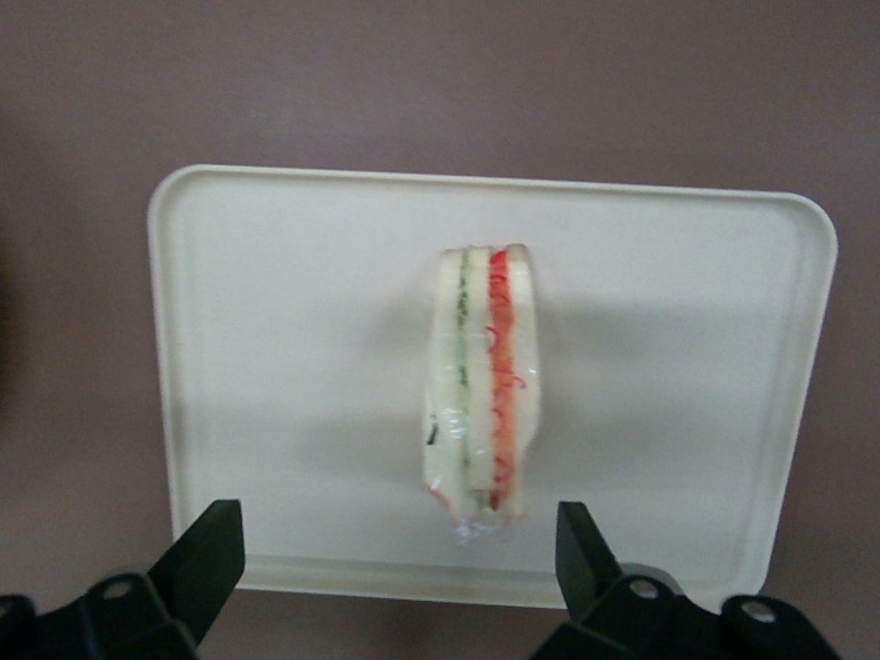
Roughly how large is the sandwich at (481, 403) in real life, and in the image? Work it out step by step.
True span ~ 14.9 cm
Opposite edges: (476, 532), (488, 247)
Apparent span = sqrt((488 - 476)**2 + (532 - 247)**2) = 285 px
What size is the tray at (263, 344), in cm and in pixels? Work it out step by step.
True span ~ 38.8 cm
Opposite edges: (160, 375), (803, 407)
Apparent span = sqrt((803 - 160)**2 + (407 - 375)**2) = 644 px
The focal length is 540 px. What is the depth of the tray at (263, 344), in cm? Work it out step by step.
Depth = focal length * true span / apparent span = 540 * 38.8 / 644 = 32.5 cm
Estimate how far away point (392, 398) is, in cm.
32.4
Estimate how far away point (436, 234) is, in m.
0.301
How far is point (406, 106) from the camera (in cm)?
28.7
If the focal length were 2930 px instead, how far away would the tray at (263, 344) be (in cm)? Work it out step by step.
Depth = focal length * true span / apparent span = 2930 * 38.8 / 644 = 176.5 cm
